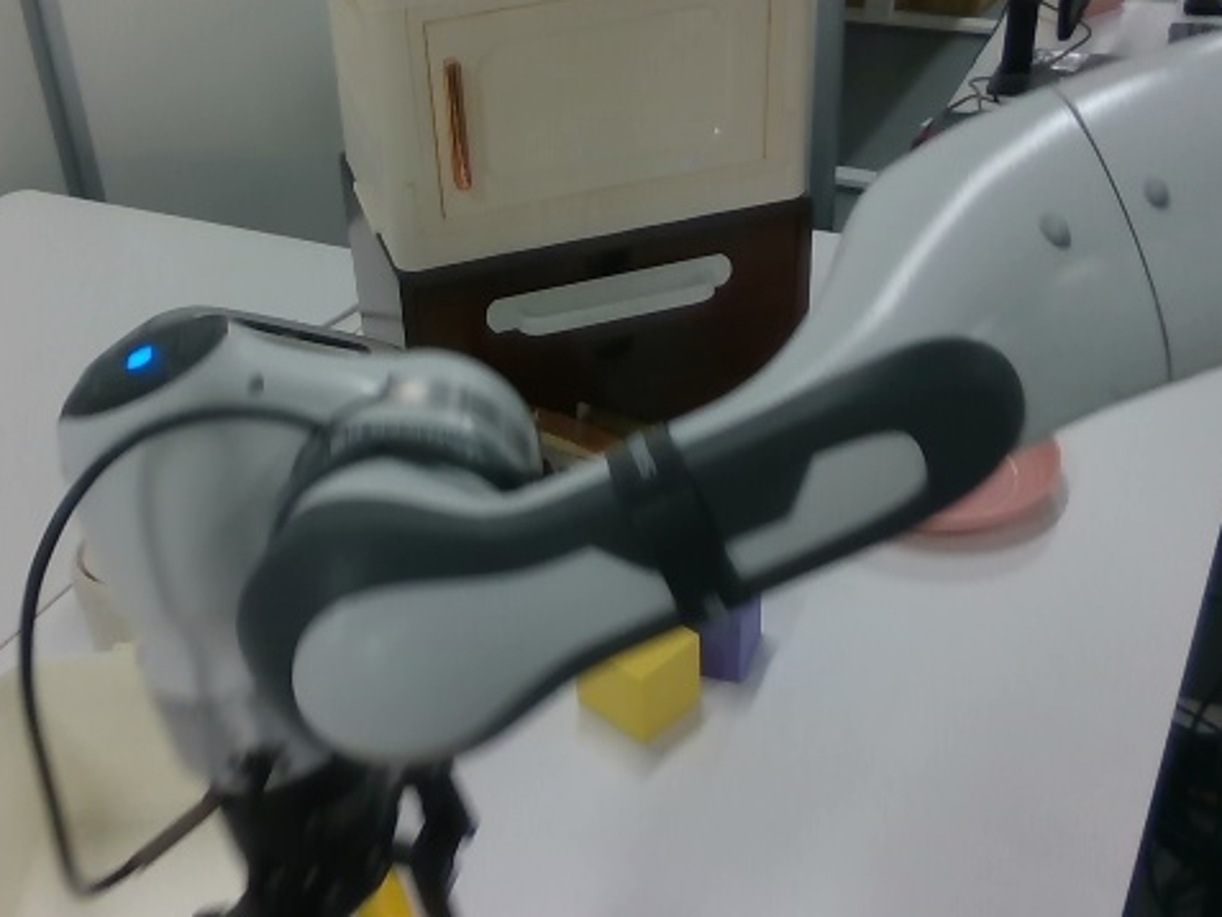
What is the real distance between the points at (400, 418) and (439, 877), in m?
0.287
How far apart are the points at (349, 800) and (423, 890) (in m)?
0.124
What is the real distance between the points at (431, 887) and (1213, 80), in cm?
48.3
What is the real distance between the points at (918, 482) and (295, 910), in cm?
34.3
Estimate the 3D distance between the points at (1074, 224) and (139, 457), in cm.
32.0
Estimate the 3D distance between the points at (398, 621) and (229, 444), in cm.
11.7
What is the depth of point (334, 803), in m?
0.638
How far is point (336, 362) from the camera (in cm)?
57.3
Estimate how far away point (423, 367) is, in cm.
57.9
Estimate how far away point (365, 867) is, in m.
0.687
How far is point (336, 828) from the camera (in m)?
0.642
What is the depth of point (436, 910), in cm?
74.2
